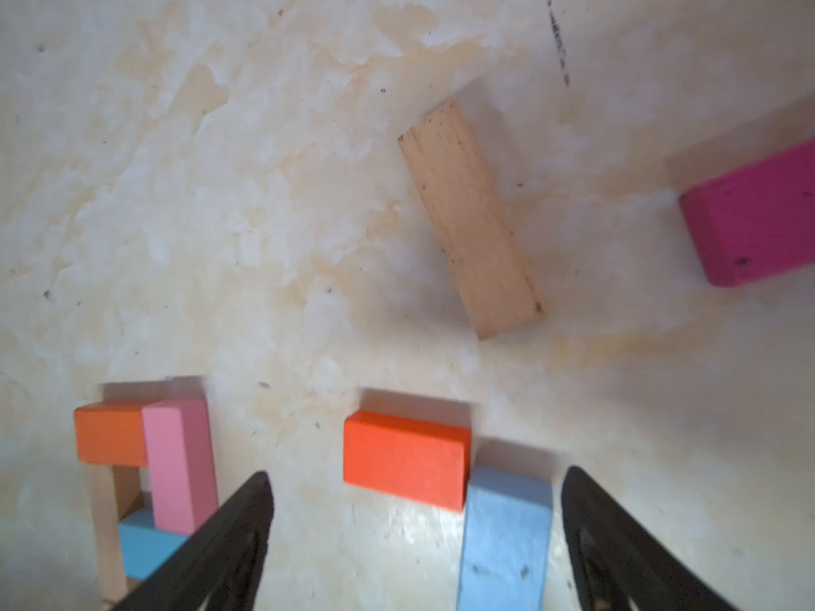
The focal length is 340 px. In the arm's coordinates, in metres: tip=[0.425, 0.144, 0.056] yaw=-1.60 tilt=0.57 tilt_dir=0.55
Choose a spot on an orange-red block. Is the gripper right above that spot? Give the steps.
Orange-red block: at (408, 459)
Spot straight below the gripper: (440, 450)
Gap right in the picture ≈ -0.012 m
Gap up in the picture ≈ -0.005 m
Picture right, in the arm's axes = (cos(yaw), sin(yaw)) = (cos(-1.60), sin(-1.60)) = (-0.029, -1.000)
Picture up, in the arm's axes = (-sin(yaw), cos(yaw)) = (1.000, -0.029)
Move = gap right × picture right + gap up × picture up = -0.012 × (-0.029, -1.000) + (-0.005) × (1.000, -0.029) = (-0.005, 0.012) m
Goal = tip + move = (0.425, 0.144) + (-0.005, 0.012) = (0.420, 0.156) m
Distance to move = √((-0.005)² + 0.012²) = 0.013 m
Lined up (within 0.02 m)? 0.013 < 0.02, so yes
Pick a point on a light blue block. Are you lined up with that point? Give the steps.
Light blue block: at (510, 501)
Spot straight below the gripper: (440, 450)
Gap right in the picture ≈ 0.025 m
Gap up in the picture ≈ -0.012 m
Picture right, in the arm's axes = (cos(yaw), sin(yaw)) = (cos(-1.60), sin(-1.60)) = (-0.029, -1.000)
Picture up, in the arm's axes = (-sin(yaw), cos(yaw)) = (1.000, -0.029)
Move = gap right × picture right + gap up × picture up = 0.025 × (-0.029, -1.000) + (-0.012) × (1.000, -0.029) = (-0.013, -0.025) m
Goal = tip + move = (0.425, 0.144) + (-0.013, -0.025) = (0.412, 0.119) m
Distance to move = √((-0.013)² + (-0.025)²) = 0.028 m
Lined up (within 0.02 m)? 0.028 ≥ 0.02, so no
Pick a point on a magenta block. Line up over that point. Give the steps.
Magenta block: at (174, 421)
Spot straight below the gripper: (440, 450)
Gap right in the picture ≈ -0.135 m
Gap up in the picture ≈ -0.006 m (measured in the arm's xy plane; from this camera angle, the point appears above the landing spot)
Picture right, in the arm's axes = (cos(yaw), sin(yaw)) = (cos(-1.60), sin(-1.60)) = (-0.029, -1.000)
Picture up, in the arm's axes = (-sin(yaw), cos(yaw)) = (1.000, -0.029)
Move = gap right × picture right + gap up × picture up = -0.135 × (-0.029, -1.000) + (-0.006) × (1.000, -0.029) = (-0.002, 0.135) m
Goal = tip + move = (0.425, 0.144) + (-0.002, 0.135) = (0.423, 0.279) m
Distance to move = √((-0.002)² + 0.135²) = 0.135 m
Lined up already (within 0.02 m)? 0.135 ≥ 0.02, so no
